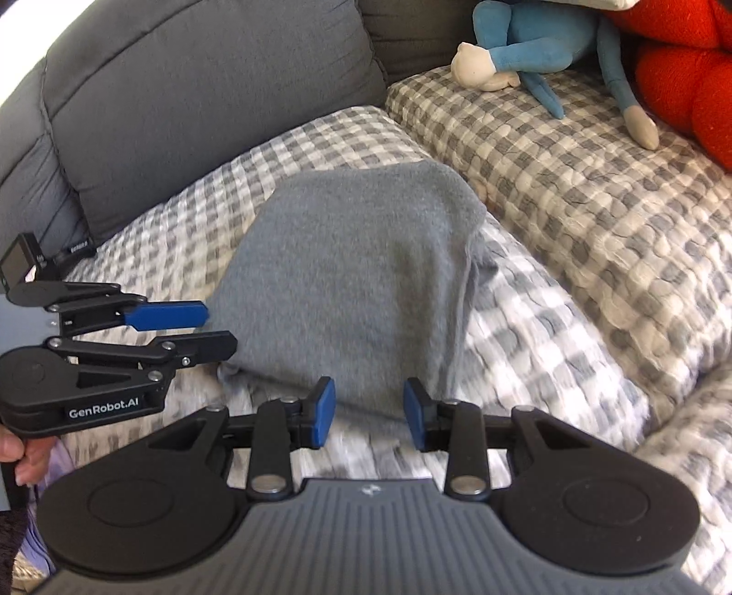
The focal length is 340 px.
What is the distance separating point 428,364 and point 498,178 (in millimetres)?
240

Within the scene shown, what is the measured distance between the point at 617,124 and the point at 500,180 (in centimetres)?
16.4

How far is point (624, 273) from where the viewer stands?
195 mm

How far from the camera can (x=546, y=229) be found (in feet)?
0.859

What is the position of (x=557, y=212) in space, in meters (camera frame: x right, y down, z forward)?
(0.161, -0.077, 0.250)

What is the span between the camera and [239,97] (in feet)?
1.261

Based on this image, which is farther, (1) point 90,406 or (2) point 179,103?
(2) point 179,103

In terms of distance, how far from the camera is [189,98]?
14.40 inches

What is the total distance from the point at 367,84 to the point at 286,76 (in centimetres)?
13.0

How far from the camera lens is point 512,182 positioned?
0.296 meters

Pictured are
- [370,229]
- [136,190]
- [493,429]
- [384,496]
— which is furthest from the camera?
[136,190]

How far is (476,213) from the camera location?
189mm

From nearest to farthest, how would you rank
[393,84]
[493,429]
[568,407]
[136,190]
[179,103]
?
1. [493,429]
2. [568,407]
3. [179,103]
4. [136,190]
5. [393,84]

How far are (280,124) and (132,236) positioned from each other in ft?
0.928

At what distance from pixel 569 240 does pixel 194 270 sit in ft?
1.185

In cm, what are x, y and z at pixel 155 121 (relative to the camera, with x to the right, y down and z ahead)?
(-31.0, -26.4, 37.2)

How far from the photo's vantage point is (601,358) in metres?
0.182

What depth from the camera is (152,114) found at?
1.196ft

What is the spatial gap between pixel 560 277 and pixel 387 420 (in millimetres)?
187

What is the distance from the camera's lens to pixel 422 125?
41.9cm

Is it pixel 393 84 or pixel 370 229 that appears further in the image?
pixel 393 84

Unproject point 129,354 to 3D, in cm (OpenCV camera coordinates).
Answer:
(-11.7, 2.5, 13.5)

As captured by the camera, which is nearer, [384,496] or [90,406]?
[384,496]
